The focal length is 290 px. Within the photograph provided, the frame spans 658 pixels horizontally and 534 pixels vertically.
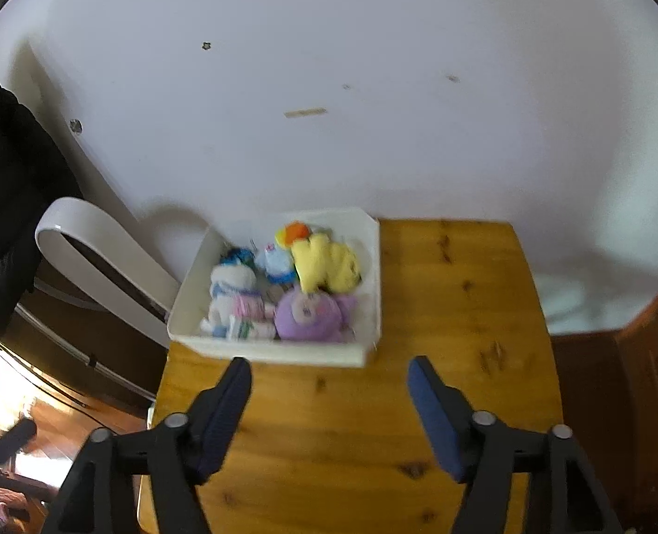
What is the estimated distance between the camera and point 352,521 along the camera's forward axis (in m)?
0.259

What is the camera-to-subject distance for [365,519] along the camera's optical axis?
0.848ft

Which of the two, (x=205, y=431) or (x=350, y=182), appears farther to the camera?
(x=350, y=182)

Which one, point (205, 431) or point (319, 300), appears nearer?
point (205, 431)

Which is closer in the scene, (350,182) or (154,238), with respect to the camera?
(350,182)

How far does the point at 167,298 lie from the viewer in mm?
508

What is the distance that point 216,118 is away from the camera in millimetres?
421

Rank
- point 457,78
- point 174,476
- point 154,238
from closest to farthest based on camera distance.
point 174,476 < point 457,78 < point 154,238

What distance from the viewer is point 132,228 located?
686 millimetres

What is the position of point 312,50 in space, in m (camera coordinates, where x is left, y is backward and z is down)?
(0.024, -0.335, -0.319)

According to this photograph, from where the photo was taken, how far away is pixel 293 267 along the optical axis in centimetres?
44.0

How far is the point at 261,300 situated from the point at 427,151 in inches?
14.15

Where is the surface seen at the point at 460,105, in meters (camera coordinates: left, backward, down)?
(-0.193, -0.347, -0.241)

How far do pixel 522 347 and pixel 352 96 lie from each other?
46.3cm

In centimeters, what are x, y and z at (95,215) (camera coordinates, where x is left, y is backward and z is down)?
(39.0, -36.0, -9.1)

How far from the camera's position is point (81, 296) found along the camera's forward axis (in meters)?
0.616

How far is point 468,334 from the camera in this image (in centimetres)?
39.6

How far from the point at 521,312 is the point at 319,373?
0.343 meters

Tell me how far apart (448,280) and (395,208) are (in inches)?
6.79

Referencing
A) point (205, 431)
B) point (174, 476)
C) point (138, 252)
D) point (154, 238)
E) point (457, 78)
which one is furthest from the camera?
point (154, 238)

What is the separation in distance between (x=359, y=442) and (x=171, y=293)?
0.443 metres

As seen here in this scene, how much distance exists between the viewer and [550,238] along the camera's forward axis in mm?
516

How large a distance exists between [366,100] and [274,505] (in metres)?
0.589
